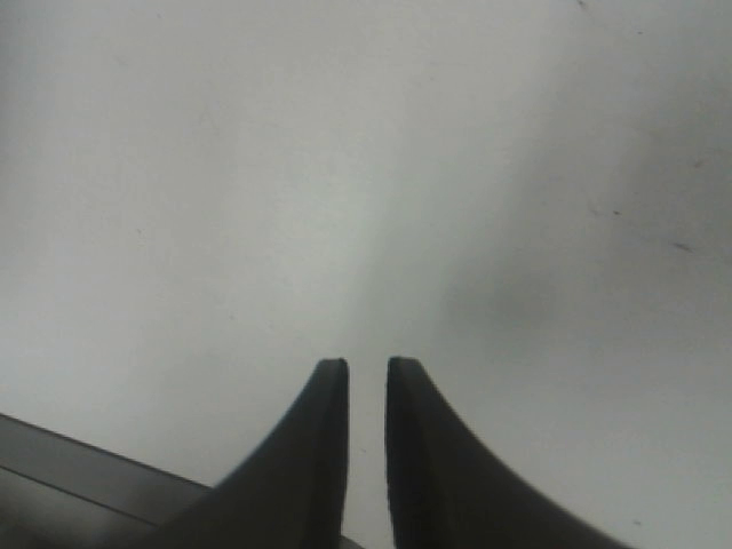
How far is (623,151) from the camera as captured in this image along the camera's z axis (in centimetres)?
18.0

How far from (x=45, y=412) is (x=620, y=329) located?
225mm

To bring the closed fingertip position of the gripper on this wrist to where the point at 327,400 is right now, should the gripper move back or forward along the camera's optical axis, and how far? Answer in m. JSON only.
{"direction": "back", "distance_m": 0.024}

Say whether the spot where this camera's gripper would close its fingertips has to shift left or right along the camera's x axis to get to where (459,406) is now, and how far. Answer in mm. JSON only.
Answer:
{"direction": "right", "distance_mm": 33}

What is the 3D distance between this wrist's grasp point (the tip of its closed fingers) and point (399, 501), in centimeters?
2.5

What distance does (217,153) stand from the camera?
205mm

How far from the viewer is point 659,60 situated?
0.572ft

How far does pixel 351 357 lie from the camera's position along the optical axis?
0.682ft

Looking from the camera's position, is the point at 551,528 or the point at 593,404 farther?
the point at 593,404

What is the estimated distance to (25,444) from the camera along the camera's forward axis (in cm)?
24.4

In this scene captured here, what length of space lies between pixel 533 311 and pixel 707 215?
0.060m

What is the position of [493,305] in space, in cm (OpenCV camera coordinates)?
(4.4, 1.8, 19.5)

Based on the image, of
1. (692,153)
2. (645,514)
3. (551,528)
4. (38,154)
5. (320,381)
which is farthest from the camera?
(38,154)

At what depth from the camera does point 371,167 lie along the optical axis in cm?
19.6

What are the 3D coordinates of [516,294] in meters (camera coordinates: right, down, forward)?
(0.051, 0.014, 0.193)

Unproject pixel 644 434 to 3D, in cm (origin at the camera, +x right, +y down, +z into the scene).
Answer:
(9.3, 6.1, 19.3)

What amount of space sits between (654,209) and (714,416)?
7.1 centimetres

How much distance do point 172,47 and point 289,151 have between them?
5.6 cm

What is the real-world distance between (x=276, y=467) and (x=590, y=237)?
142 mm

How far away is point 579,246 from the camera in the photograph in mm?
187

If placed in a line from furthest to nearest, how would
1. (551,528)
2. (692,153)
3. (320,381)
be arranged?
(692,153) > (320,381) > (551,528)

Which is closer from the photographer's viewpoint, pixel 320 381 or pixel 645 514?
pixel 320 381

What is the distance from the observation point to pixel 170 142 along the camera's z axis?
8.20 inches

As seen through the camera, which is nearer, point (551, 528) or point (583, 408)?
point (551, 528)

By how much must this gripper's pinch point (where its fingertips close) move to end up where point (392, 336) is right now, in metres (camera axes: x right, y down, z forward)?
(0.010, -0.001, 0.083)

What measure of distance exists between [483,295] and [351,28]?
3.94 inches

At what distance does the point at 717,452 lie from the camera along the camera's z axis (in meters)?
0.189
